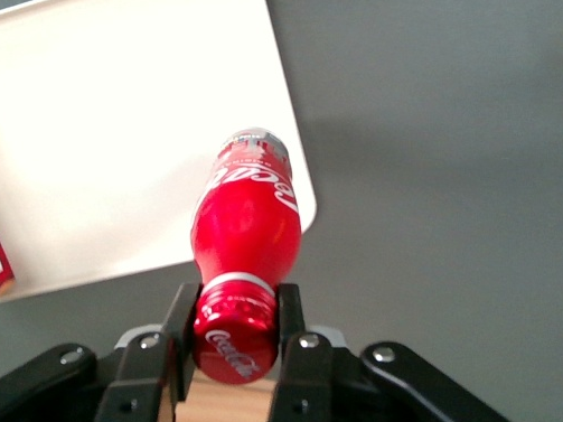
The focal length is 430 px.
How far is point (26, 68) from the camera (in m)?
0.388
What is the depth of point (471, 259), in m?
0.420
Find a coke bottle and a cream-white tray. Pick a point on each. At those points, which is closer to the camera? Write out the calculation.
Coke bottle: at (246, 215), depth: about 16.1 cm
Cream-white tray: at (100, 114), depth: about 39.6 cm
Depths: 16.1 < 39.6
Closer to the camera: coke bottle
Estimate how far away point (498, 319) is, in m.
0.436
